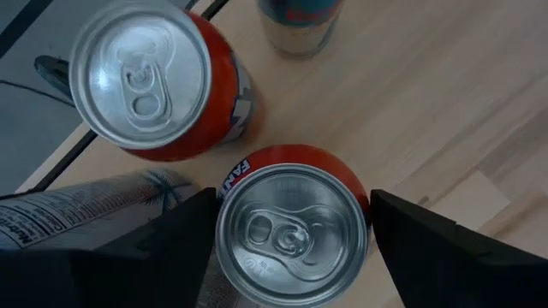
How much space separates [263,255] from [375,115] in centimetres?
14.9

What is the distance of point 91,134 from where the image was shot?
0.223m

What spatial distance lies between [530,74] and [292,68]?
206mm

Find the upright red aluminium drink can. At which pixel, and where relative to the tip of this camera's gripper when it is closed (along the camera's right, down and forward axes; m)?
(291,233), offset (-0.005, 0.005, -0.021)

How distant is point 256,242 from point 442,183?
22.1cm

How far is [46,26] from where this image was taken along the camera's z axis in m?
1.154

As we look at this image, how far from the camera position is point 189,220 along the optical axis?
7.4 centimetres

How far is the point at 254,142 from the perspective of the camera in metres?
0.210

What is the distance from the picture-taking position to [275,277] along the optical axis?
3.54 inches

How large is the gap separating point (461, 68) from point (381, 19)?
0.067 metres

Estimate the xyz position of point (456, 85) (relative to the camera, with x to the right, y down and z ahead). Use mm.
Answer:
(129, -51, 196)

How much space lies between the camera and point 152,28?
0.290ft

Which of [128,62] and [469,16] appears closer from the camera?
[128,62]

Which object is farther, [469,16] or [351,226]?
[469,16]

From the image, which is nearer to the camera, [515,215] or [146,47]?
[146,47]

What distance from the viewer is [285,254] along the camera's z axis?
0.089m

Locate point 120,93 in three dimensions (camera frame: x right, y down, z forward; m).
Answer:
(-0.051, -0.021, 0.090)

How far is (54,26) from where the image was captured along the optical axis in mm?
1152
